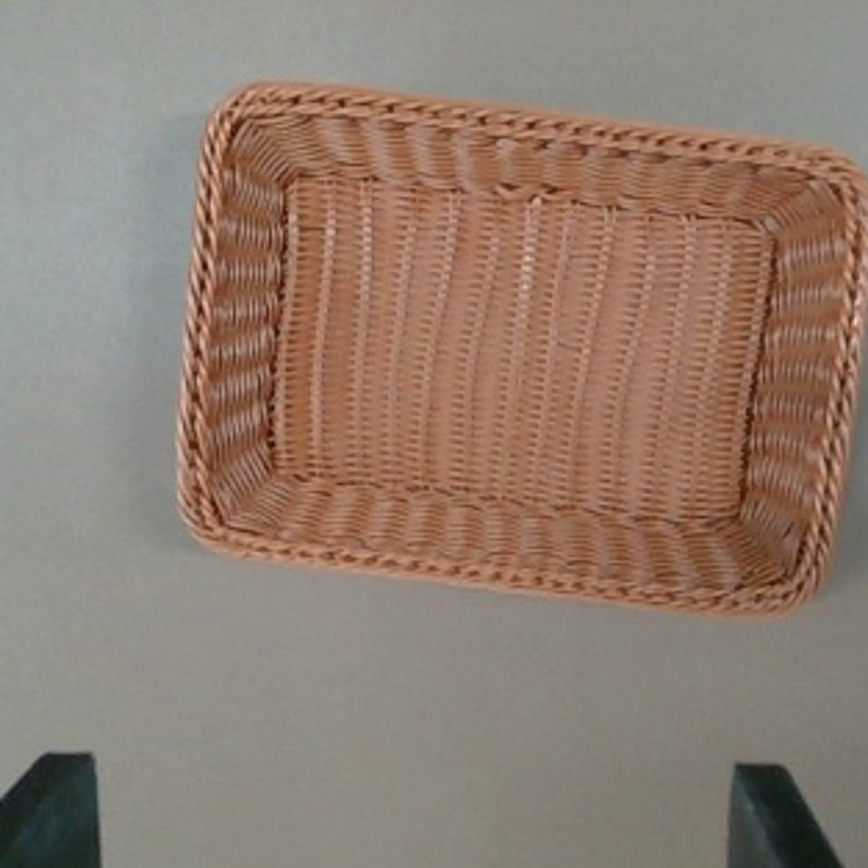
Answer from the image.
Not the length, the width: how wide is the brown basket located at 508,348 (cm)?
34.1
